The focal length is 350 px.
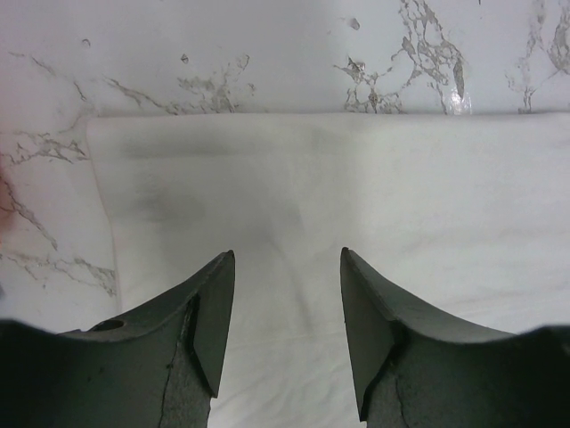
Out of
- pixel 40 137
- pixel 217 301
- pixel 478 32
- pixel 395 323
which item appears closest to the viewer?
pixel 395 323

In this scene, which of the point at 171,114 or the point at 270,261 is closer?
the point at 171,114

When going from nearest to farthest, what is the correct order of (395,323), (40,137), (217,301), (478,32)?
(395,323) < (217,301) < (40,137) < (478,32)

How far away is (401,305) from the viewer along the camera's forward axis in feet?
0.289

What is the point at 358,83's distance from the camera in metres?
0.168

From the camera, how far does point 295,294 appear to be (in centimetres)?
18.9

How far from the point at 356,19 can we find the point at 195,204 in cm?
11.5

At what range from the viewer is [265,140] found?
0.166 meters

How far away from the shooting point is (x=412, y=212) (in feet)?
0.628

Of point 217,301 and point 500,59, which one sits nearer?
point 217,301

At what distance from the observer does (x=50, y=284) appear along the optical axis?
0.162 meters

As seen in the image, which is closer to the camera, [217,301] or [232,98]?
[217,301]

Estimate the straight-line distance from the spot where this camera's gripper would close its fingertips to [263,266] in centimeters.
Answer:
3.5

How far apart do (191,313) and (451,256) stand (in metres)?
0.167

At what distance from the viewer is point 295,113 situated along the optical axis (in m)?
0.166

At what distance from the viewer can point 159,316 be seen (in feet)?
0.265

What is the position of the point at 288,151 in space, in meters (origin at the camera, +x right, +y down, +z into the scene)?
(-0.001, -0.031, 0.170)

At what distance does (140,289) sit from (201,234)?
1.60 inches

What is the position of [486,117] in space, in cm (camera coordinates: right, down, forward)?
(10.6, -5.3, 18.7)

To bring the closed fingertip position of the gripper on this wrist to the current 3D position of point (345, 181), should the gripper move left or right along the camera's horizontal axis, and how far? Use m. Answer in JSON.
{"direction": "right", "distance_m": 0.030}

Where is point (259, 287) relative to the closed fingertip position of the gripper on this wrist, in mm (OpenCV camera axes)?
(-14, 19, 34)

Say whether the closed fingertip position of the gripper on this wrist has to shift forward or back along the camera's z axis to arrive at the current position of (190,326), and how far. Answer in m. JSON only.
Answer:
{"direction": "back", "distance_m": 0.066}

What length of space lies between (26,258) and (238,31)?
5.49 inches

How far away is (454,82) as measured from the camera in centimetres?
17.8

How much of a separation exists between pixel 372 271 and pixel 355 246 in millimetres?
71

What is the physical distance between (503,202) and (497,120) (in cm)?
4.8

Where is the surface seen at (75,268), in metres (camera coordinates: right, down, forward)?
(-0.101, 0.025, 0.162)
